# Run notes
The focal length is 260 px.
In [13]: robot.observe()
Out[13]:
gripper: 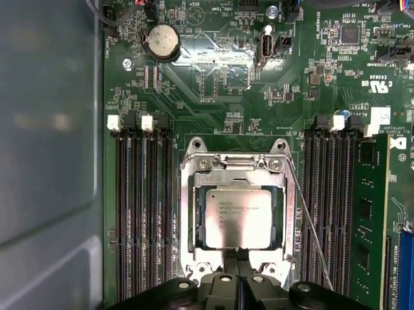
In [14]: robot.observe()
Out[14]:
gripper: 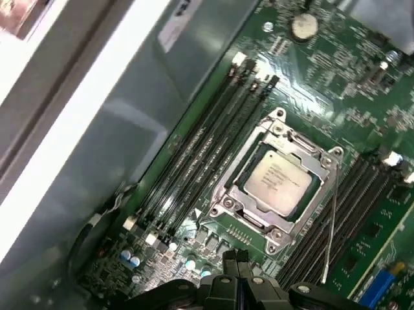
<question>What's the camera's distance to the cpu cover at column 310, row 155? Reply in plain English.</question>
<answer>I'd estimate 0.199 metres.</answer>
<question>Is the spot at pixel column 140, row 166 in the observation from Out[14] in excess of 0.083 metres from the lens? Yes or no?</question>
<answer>Yes</answer>
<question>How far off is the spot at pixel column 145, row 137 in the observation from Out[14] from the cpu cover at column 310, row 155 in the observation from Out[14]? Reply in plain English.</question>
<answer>0.127 metres</answer>
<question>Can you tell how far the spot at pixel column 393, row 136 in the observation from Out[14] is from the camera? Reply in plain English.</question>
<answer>Maybe 0.203 metres.</answer>
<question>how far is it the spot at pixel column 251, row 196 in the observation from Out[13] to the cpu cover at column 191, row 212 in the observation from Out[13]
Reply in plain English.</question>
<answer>It's about 0.041 metres.</answer>
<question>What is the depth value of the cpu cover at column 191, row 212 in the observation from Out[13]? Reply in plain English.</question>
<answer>Somewhere near 0.171 metres.</answer>
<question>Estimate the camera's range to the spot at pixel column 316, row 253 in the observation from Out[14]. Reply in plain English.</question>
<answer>The spot at pixel column 316, row 253 in the observation from Out[14] sits about 0.203 metres away.</answer>
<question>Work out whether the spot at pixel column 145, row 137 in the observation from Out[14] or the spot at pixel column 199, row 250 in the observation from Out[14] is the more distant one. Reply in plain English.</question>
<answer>It would be the spot at pixel column 199, row 250 in the observation from Out[14].</answer>
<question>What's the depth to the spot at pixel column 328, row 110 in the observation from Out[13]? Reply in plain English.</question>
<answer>It's roughly 0.169 metres from the lens.</answer>
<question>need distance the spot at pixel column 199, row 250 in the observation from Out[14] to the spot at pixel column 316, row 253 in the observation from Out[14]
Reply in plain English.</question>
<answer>About 0.093 metres, straight-line.</answer>
